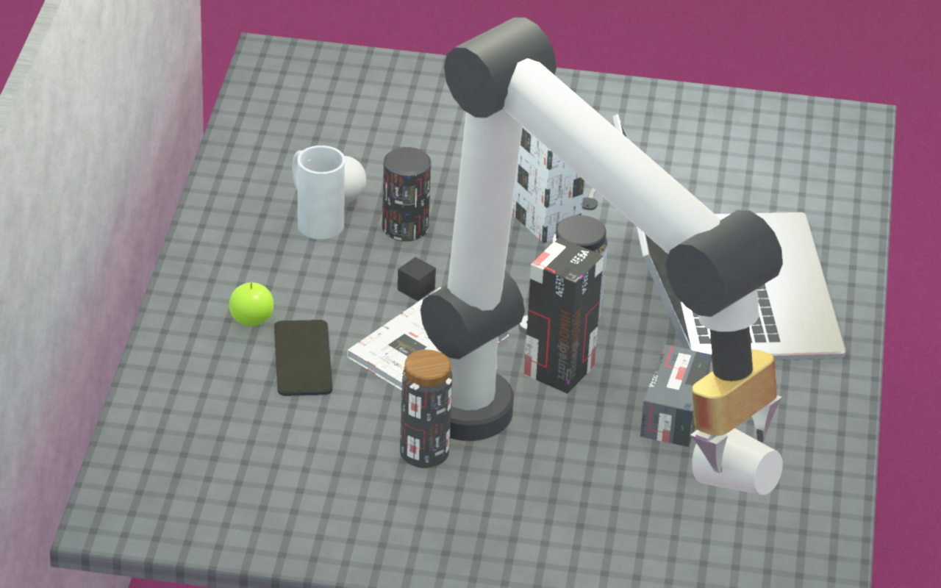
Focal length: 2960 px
The mug located at (320,191) appears at a camera distance of 410 cm.
The box located at (563,314) appears at a camera distance of 383 cm.
The camera depth at the cube located at (416,278) is 403 cm.
The picture puts the spot at (483,378) at a depth of 379 cm.
Between the key located at (589,201) and the spot at (356,1), the object deeper in the scene is the spot at (356,1).
The camera is separated from the spot at (517,223) by 419 cm.
